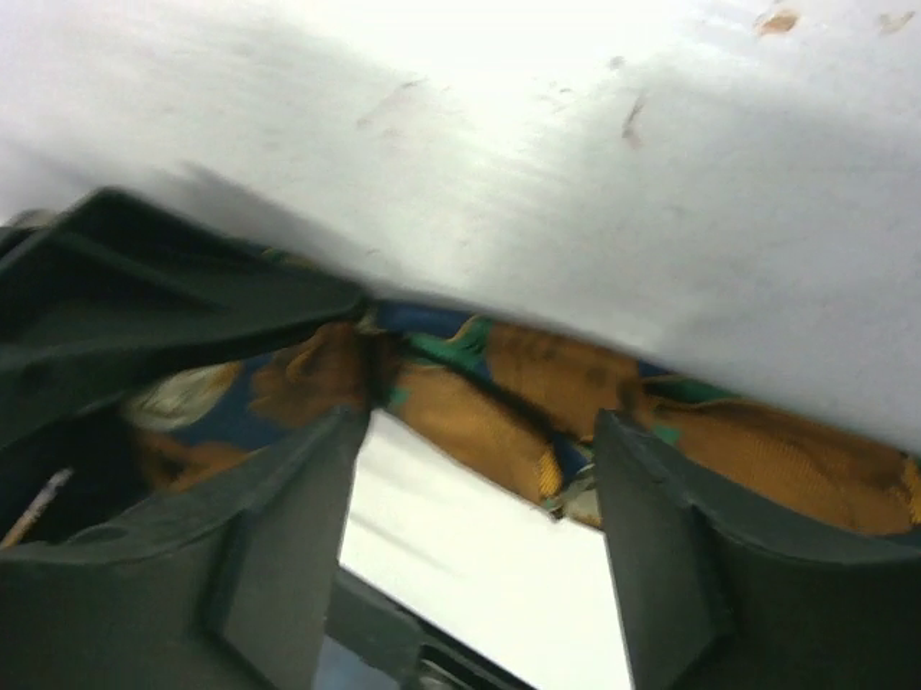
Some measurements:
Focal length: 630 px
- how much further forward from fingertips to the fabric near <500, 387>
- 2.2 centimetres.
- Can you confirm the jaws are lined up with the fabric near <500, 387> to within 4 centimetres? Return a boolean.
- True
